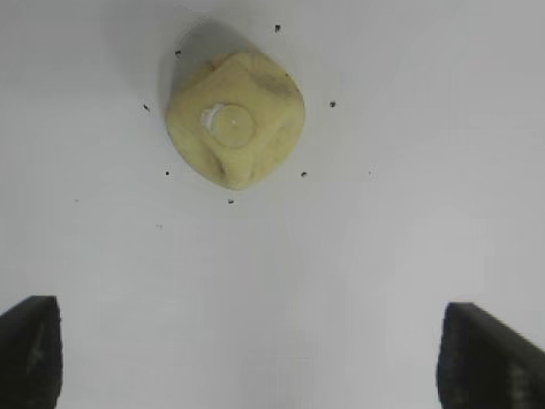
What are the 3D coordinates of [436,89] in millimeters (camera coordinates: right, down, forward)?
(75, -53, 275)

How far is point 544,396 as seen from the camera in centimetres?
8.8

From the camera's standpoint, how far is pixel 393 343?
295 millimetres

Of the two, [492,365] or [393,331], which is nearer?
[492,365]

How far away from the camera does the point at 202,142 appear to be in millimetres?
243

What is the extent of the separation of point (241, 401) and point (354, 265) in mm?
88

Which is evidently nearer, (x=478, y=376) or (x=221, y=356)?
(x=478, y=376)

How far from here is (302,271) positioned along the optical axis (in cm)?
28.7

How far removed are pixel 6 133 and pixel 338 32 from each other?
0.160 meters

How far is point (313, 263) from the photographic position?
0.941 feet

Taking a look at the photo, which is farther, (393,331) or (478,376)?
(393,331)

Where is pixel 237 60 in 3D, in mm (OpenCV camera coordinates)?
(-14, -60, 244)

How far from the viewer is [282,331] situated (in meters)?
0.292

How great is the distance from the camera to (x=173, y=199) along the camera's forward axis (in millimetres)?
280

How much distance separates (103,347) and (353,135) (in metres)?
0.159

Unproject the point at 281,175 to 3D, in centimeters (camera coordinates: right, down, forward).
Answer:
(0.4, -1.4, 27.9)

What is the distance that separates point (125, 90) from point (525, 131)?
187mm

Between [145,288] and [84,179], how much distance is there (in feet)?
0.198

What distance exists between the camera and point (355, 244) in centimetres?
28.6

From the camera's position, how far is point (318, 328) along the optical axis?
292mm

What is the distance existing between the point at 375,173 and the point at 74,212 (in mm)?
144
